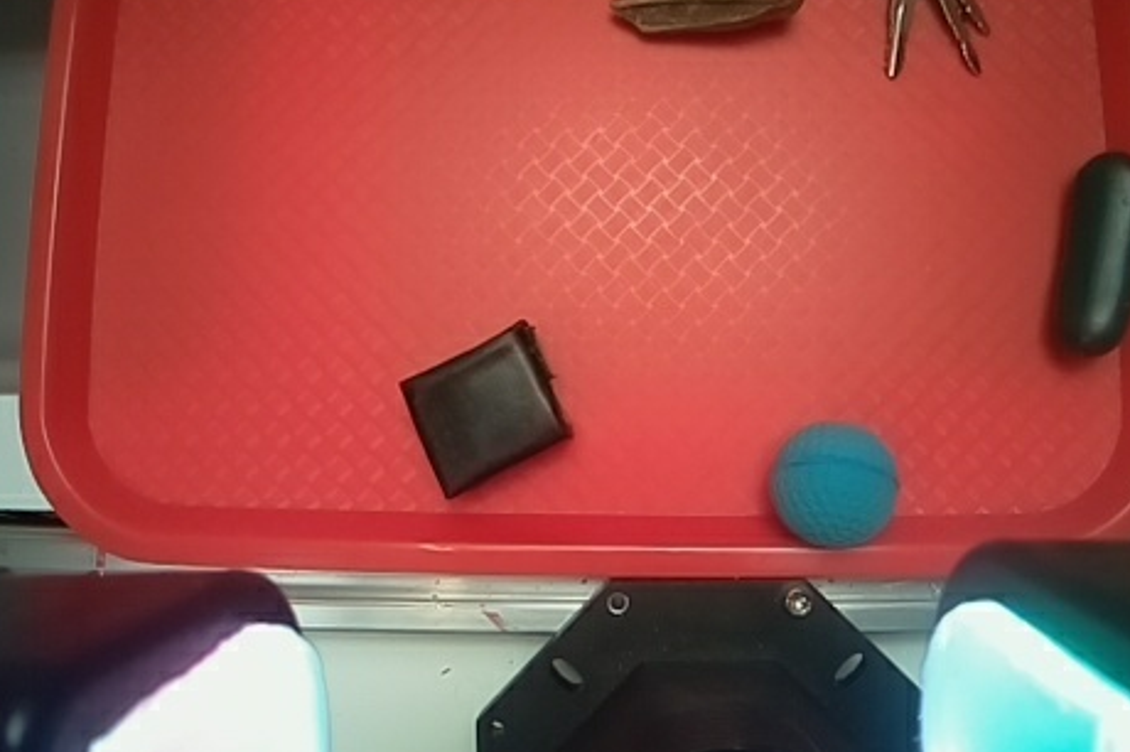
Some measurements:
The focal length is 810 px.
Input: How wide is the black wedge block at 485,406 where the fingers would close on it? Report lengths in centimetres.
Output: Approximately 4.8 cm.
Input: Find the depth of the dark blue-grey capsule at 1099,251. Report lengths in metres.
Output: Approximately 0.274 m.
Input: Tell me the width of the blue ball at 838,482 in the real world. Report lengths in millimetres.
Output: Approximately 41 mm.
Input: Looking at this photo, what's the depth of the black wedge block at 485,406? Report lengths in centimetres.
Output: Approximately 27.8 cm.
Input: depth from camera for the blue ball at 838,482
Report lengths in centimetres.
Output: Approximately 25.9 cm.
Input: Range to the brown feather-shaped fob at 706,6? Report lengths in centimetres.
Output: Approximately 29.7 cm.
